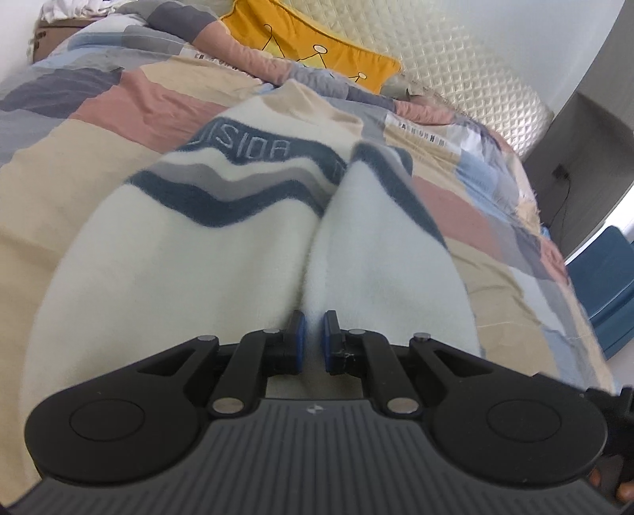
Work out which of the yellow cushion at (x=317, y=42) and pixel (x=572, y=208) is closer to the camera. yellow cushion at (x=317, y=42)
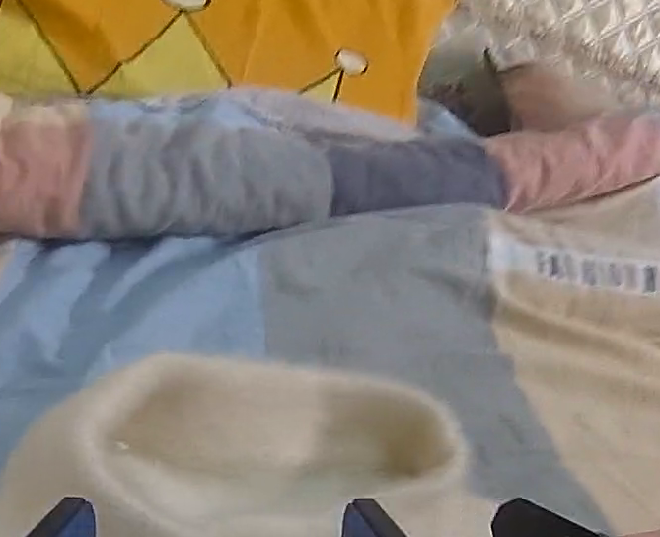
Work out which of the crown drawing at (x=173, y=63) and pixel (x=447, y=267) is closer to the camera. pixel (x=447, y=267)
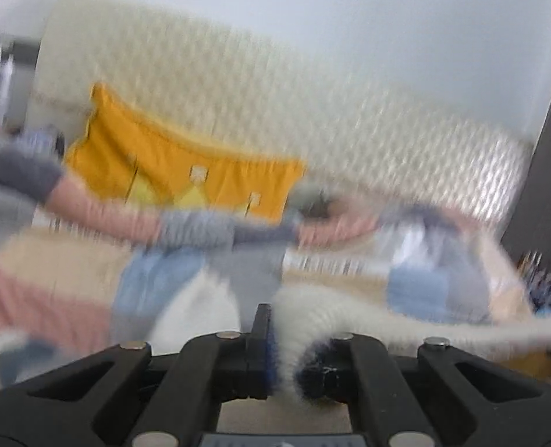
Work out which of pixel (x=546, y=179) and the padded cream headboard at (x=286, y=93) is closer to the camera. padded cream headboard at (x=286, y=93)
